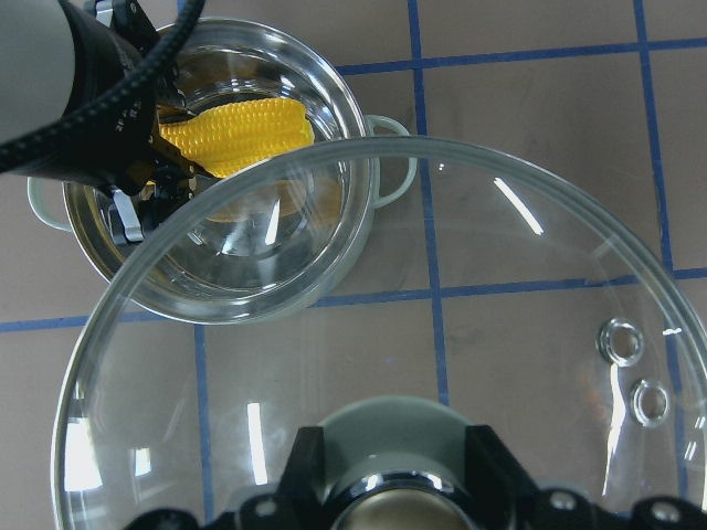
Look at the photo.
Let me check the distance from the spot at pixel (538,73) to the spot at pixel (180,460). I need it in m. Round it. 0.52 meters
Taking 0.9 meters as the threshold, is the spot at pixel (180,460) beyond it from the camera? no
Between the spot at pixel (538,73) and the spot at pixel (348,106), which is further from where the shot was taken? the spot at pixel (538,73)
Is the spot at pixel (304,48) nearer to the point the photo was taken from than the spot at pixel (87,425)? no
What is the distance between the camera and the spot at pixel (51,432), in m? Round it. 0.53 meters
